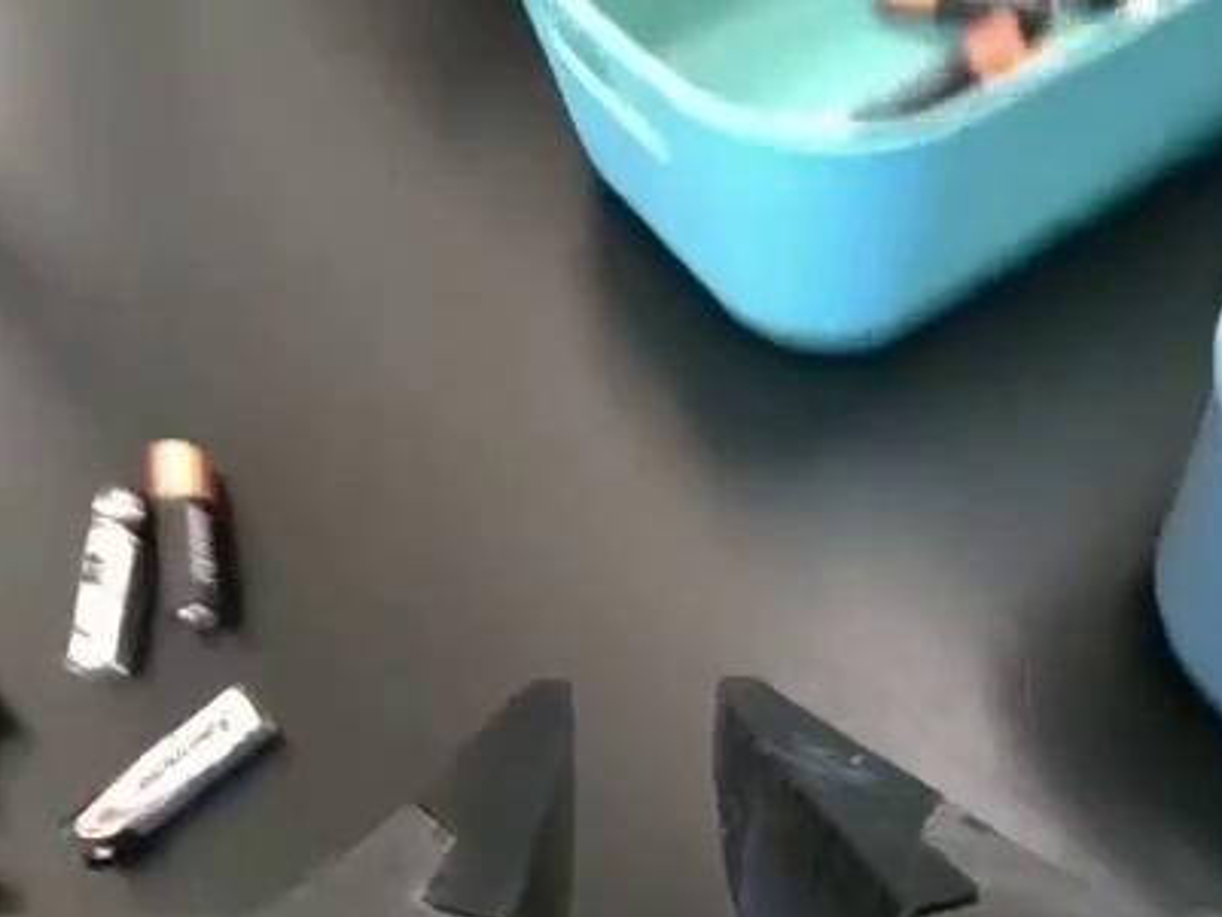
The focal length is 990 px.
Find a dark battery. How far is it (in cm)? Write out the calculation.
Pixel: (230, 729)
Opposite edges: (79, 849), (258, 707)
Apparent size = sqrt((258 - 79)^2 + (849 - 707)^2) = 228 px
Actual size ≈ 4.9 cm
Depth = focal length * actual size / apparent size = 990 * 4.9 / 228 = 21.3 cm
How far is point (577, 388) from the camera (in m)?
0.256
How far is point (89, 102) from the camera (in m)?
0.349
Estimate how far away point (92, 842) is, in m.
0.216
